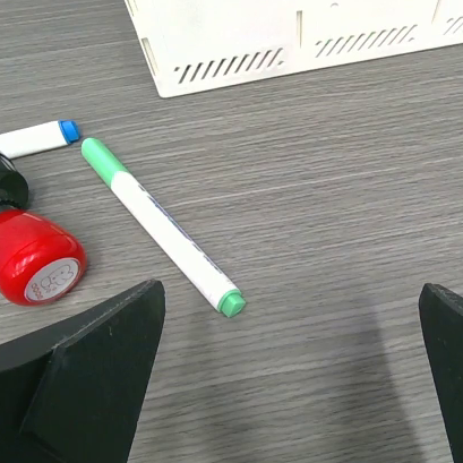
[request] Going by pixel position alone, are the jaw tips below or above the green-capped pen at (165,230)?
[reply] Below.
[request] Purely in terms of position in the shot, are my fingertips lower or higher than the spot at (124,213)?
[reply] Lower.
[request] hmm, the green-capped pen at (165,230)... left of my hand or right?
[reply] Left.
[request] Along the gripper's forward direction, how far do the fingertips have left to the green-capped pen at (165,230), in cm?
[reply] 5.4 centimeters.
